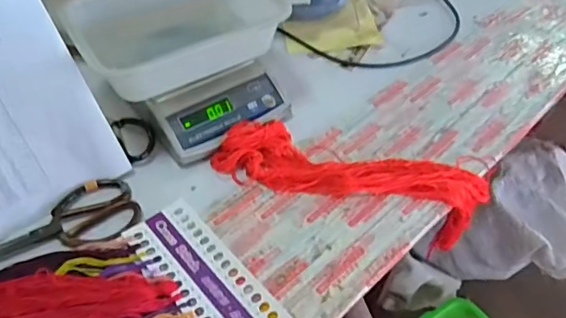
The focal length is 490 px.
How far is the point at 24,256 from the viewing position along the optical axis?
21.48 inches

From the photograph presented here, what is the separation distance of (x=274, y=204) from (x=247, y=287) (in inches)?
4.88

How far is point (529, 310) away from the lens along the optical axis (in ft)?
4.12

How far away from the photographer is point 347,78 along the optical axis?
2.620 feet

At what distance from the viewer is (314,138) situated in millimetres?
702

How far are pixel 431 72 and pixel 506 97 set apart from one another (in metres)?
0.12

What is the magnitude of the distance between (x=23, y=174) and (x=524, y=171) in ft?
3.12

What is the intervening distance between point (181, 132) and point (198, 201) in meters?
0.10

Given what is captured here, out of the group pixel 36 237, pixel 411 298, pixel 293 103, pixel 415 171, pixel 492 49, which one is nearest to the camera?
pixel 36 237

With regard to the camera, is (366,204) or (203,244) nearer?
(203,244)

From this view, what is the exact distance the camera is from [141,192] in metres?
0.62

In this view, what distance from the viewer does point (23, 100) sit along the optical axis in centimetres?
58.3

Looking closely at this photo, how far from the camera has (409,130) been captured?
719 mm

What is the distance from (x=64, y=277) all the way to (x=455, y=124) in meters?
0.56

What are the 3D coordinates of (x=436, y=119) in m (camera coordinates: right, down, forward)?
(0.225, -0.058, 0.733)

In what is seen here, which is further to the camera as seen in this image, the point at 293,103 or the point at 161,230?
the point at 293,103

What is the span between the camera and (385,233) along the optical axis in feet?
1.95

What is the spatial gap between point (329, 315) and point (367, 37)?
519 mm

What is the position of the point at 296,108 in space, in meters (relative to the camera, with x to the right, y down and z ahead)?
(0.020, -0.076, 0.744)

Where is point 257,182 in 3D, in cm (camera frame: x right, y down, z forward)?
(-3.5, 3.1, 63.9)

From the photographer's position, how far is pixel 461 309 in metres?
1.10

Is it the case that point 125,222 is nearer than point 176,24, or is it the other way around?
point 125,222

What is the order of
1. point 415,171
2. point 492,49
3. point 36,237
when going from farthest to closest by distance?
1. point 492,49
2. point 415,171
3. point 36,237
